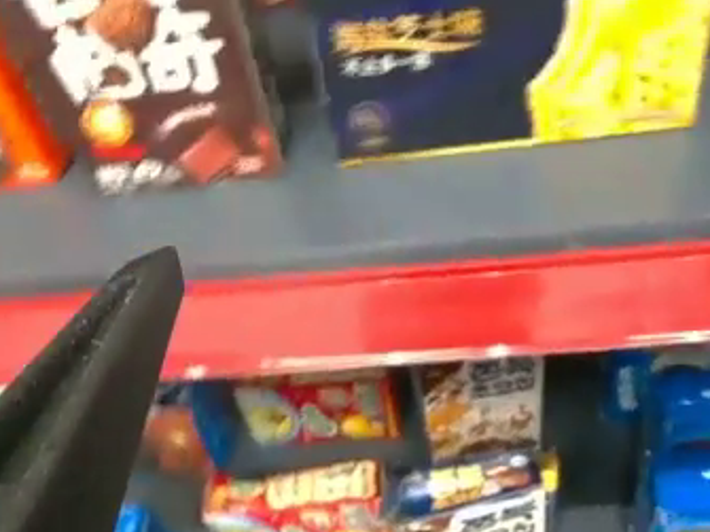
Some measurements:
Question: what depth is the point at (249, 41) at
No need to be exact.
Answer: It's about 28 cm away.

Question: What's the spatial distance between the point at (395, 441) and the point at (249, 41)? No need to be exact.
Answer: Approximately 43 cm.

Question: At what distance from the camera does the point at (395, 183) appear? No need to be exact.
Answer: I'd estimate 31 cm.

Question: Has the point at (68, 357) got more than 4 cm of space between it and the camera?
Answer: yes

